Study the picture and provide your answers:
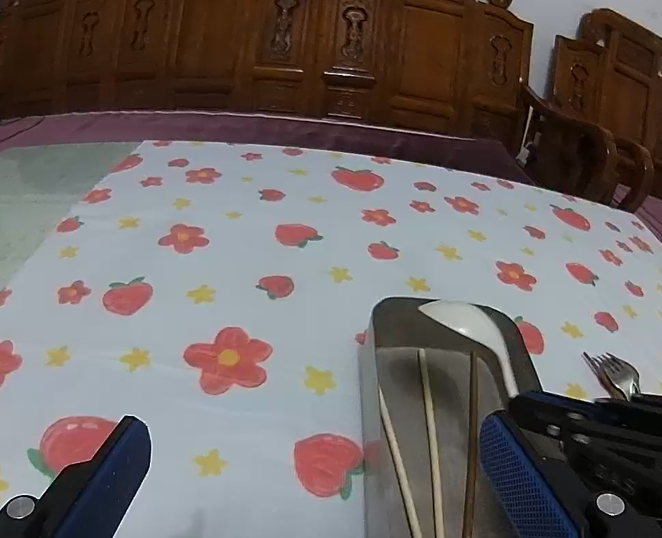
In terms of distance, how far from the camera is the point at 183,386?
0.290 m

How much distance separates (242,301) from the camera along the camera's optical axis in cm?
37.4

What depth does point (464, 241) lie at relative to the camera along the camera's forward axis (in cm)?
51.3

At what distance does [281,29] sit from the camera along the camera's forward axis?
116.9cm

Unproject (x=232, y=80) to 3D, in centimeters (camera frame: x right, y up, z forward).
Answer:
(-31.0, 60.8, 122.5)

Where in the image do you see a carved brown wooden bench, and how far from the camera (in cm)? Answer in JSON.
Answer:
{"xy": [247, 35], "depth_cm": 117.4}

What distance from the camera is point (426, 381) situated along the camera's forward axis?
318mm

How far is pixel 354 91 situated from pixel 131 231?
99.5 centimetres

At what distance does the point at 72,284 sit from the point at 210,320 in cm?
15.8

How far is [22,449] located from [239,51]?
127.9 cm

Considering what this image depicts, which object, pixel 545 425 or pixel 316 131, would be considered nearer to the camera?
pixel 545 425

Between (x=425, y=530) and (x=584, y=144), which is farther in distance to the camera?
(x=584, y=144)

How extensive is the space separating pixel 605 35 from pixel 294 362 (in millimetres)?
1612

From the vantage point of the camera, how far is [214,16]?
1.145 meters

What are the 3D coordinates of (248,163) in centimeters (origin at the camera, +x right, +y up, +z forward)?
(-12.7, 16.5, 63.0)

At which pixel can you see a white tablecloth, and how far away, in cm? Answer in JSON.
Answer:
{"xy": [247, 259], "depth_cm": 42.7}

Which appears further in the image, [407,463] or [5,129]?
[5,129]

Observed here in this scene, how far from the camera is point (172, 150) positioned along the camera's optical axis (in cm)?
65.8

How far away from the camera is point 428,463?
260mm
